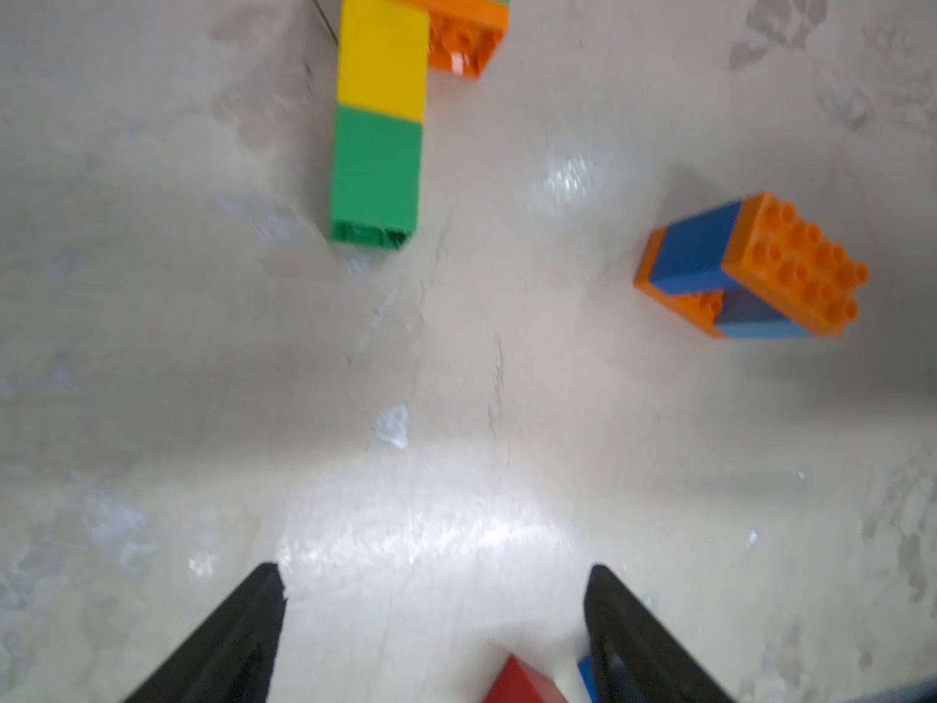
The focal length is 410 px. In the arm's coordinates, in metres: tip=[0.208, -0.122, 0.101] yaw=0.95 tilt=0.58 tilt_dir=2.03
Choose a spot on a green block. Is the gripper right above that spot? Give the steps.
Green block: pixel (376, 141)
Spot straight below the gripper: (378, 488)
Gap right in the image ≈ -0.006 m
Gap up in the image ≈ 0.125 m
Image right, in the arm's axes = (cos(yaw), sin(yaw)) = (cos(0.95), sin(0.95)) = (0.582, 0.813)
Image up, in the arm's axes = (-sin(yaw), cos(yaw)) = (-0.813, 0.582)
Move = gap right × image right + gap up × image up = -0.006 × (0.582, 0.813) + 0.125 × (-0.813, 0.582) = (-0.105, 0.068) m
New position = tip + move = (0.208, -0.122) + (-0.105, 0.068) = (0.103, -0.054) m
Distance to move = √((-0.105)² + 0.068²) = 0.125 m
Lined up (within 0.02 m)? 0.125 ≥ 0.02, so no
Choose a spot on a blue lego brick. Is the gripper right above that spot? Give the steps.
Blue lego brick: pixel (689, 265)
Spot straight below the gripper: (378, 488)
Gap right in the image ≈ 0.139 m
Gap up in the image ≈ 0.092 m
Image right, in the arm's axes = (cos(yaw), sin(yaw)) = (cos(0.95), sin(0.95)) = (0.582, 0.813)
Image up, in the arm's axes = (-sin(yaw), cos(yaw)) = (-0.813, 0.582)
Move = gap right × image right + gap up × image up = 0.139 × (0.582, 0.813) + 0.092 × (-0.813, 0.582) = (0.006, 0.167) m
New position = tip + move = (0.208, -0.122) + (0.006, 0.167) = (0.214, 0.045) m
Distance to move = √(0.006² + 0.167²) = 0.167 m
Lined up (within 0.02 m)? 0.167 ≥ 0.02, so no
